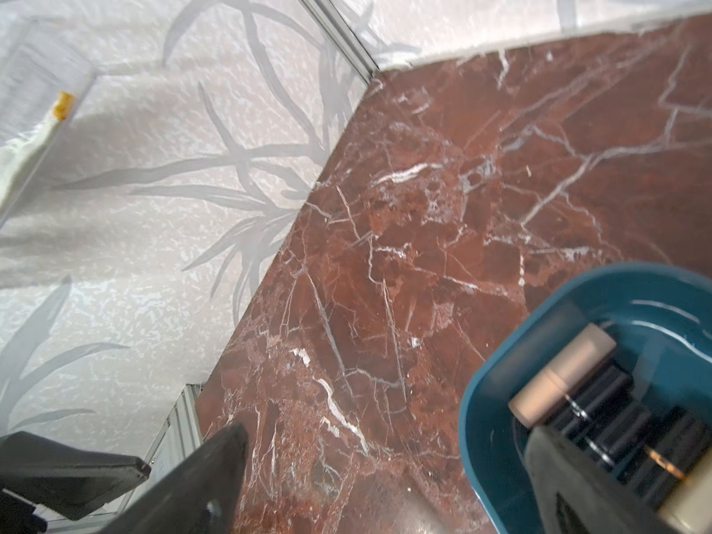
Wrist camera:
Prompt: Moving forward 6 centimeters along where it's aimed, does the hand stay short of the beige tube located at (582, 354)? (yes/no)
Response: yes

Prompt: Looking at the gripper, is the beige tube located at (582, 354) off to its left or its right?
Response: right

